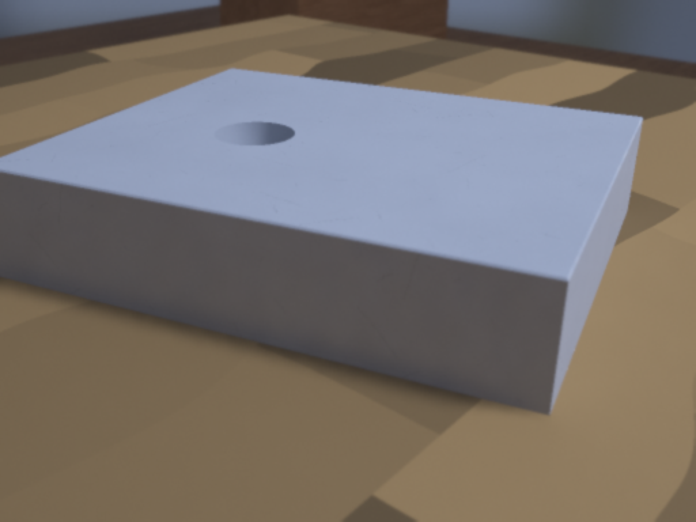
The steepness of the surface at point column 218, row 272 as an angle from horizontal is 90 deg.
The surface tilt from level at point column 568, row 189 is 0 deg.
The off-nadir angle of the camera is 64 deg.
